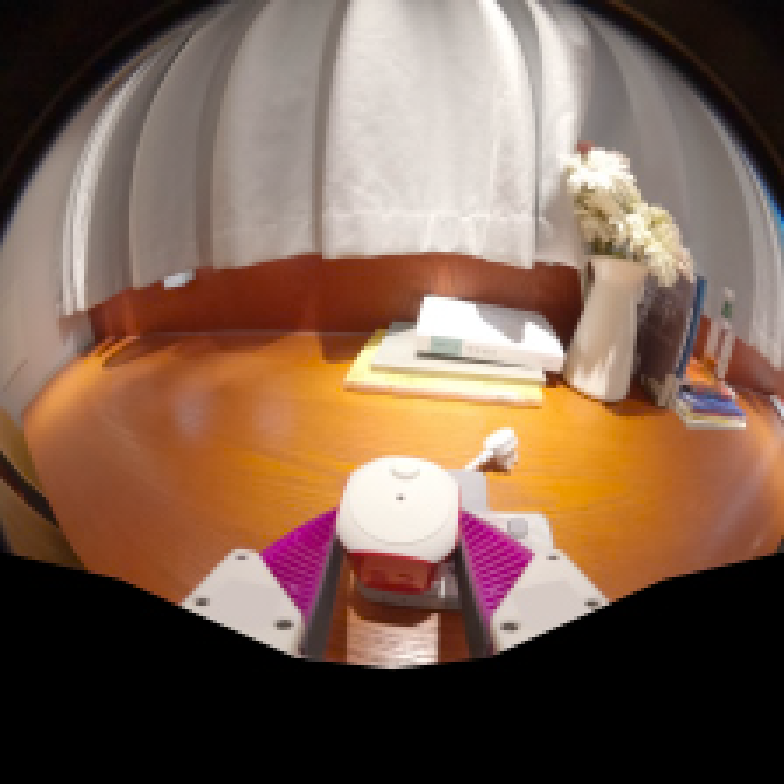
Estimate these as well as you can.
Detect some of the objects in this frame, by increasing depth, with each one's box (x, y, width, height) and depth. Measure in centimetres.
1. gray power strip: [354, 469, 199, 140]; 19.4 cm
2. white power plug: [466, 427, 52, 45]; 27.9 cm
3. white vase: [564, 256, 84, 146]; 37.3 cm
4. yellow book: [343, 329, 199, 77]; 42.9 cm
5. white book: [416, 298, 148, 73]; 43.5 cm
6. white book: [371, 322, 175, 63]; 46.4 cm

